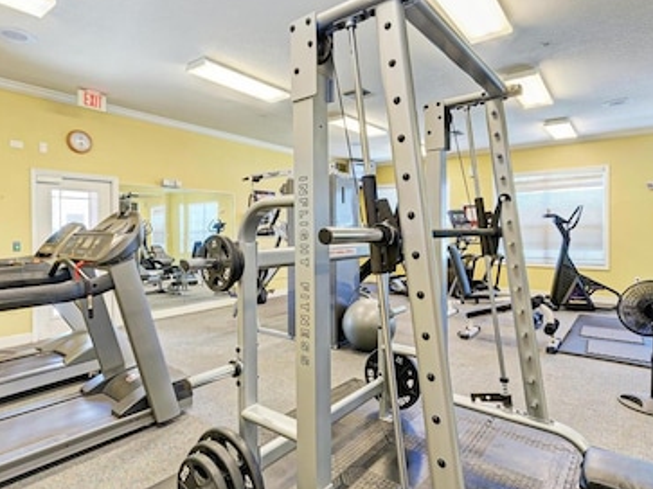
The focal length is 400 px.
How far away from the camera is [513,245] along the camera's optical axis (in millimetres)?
2060

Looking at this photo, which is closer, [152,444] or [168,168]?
[152,444]

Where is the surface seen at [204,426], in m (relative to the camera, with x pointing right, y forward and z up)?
(-0.82, 2.64, -1.19)

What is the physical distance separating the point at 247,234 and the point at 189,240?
18.4ft

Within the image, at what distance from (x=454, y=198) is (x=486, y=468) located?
663cm

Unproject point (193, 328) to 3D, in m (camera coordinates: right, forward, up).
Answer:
(-1.77, 5.20, -1.07)

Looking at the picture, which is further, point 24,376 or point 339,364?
point 339,364

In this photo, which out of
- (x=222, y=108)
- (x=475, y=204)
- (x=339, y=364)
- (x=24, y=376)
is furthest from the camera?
(x=222, y=108)

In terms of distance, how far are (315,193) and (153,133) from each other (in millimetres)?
5022

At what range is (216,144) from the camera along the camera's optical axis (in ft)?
21.1

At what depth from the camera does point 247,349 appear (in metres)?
1.83

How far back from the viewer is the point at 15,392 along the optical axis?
9.68 feet

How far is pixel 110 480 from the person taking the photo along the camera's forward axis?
2.10m

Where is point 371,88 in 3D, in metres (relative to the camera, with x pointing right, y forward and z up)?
(0.50, 4.61, 1.84)

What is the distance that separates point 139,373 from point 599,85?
17.6 feet

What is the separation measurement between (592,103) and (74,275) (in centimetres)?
596

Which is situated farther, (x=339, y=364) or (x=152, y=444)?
(x=339, y=364)

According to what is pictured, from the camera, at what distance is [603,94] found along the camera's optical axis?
15.7ft

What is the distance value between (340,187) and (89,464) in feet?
9.69

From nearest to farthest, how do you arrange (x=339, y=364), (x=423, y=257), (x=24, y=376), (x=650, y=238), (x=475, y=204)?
1. (x=423, y=257)
2. (x=475, y=204)
3. (x=24, y=376)
4. (x=339, y=364)
5. (x=650, y=238)

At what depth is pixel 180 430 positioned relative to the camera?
2603 mm

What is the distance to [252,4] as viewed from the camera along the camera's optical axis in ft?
9.12

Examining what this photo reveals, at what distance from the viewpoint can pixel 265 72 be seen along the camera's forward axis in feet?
13.1
